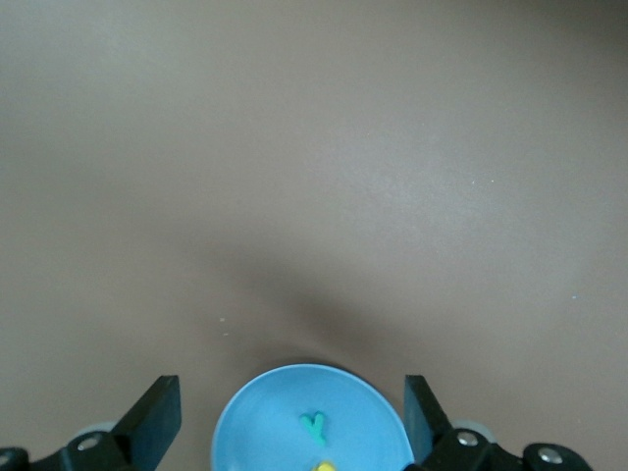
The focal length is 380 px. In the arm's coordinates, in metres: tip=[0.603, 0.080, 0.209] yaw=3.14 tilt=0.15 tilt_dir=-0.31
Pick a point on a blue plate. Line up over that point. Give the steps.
Blue plate: pixel (304, 417)
Spot straight below the gripper: (339, 292)
Error right in the image: about -0.036 m
Error up in the image: about -0.125 m
Image right, in the arm's axes = (cos(yaw), sin(yaw)) = (cos(3.14), sin(3.14)) = (-1.000, 0.002)
Image up, in the arm's axes = (-sin(yaw), cos(yaw)) = (-0.002, -1.000)
Move = error right * image right + error up * image up = -0.036 * (-1.000, 0.002) + (-0.125) * (-0.002, -1.000) = (0.036, 0.125) m
Goal = tip + move = (0.603, 0.080) + (0.036, 0.125) = (0.639, 0.205) m
Length of the move = sqrt(0.036^2 + 0.125^2) = 0.130 m
Already lined up (within 0.02 m)? 0.130 >= 0.02, so no
